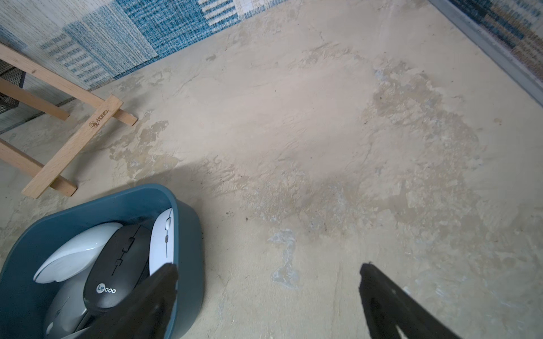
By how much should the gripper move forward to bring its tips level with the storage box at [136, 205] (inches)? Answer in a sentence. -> Measured along the approach axis, the fingertips are short of the storage box at [136, 205] by 5.5 in.
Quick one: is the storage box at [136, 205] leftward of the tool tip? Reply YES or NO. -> YES.
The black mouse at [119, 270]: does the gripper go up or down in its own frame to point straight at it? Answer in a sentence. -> For pointing at the black mouse at [119, 270], the required vertical shift in the gripper frame is down.
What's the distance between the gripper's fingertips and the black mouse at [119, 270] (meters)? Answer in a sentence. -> Right now, the black mouse at [119, 270] is 0.229 m from the gripper tips.
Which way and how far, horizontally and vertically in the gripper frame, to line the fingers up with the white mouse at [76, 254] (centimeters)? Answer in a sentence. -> In the tool frame, pointing the fingers straight at the white mouse at [76, 254] calls for a shift of 23.8 cm left and 10.7 cm down.
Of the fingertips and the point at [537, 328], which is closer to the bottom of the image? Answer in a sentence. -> The point at [537, 328] is nearer the bottom of the image than the fingertips.
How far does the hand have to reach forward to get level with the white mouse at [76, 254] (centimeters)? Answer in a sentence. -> The approach depth from the fingertips to the white mouse at [76, 254] is about 10.1 cm.
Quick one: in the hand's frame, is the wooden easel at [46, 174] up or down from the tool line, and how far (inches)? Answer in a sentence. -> The TCP, moving up or down in the gripper's frame to center on the wooden easel at [46, 174], needs to go 2.2 in down.
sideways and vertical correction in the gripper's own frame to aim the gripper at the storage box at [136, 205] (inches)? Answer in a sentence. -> Aligning the claw with the storage box at [136, 205] in the tool frame takes 6.9 in left and 2.6 in down.
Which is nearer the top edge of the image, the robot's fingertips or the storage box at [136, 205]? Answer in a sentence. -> The storage box at [136, 205] is nearer the top of the image than the robot's fingertips.
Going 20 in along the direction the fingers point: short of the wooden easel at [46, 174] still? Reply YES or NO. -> NO.
